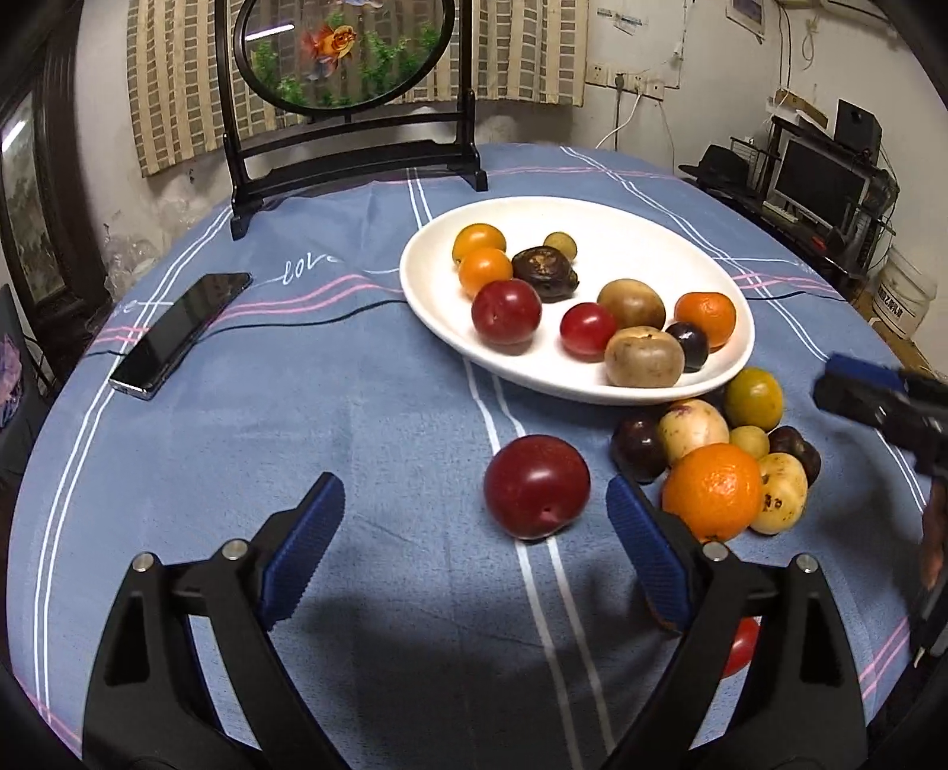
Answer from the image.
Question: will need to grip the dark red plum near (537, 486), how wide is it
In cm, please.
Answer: 4.0 centimetres

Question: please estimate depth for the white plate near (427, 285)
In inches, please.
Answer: 9.3 inches

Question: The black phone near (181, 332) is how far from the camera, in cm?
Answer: 22.5 centimetres

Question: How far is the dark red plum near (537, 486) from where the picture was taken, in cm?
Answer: 12.1 centimetres

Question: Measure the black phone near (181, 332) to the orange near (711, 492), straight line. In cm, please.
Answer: 35.6 centimetres

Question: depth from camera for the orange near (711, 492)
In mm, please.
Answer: 109 millimetres

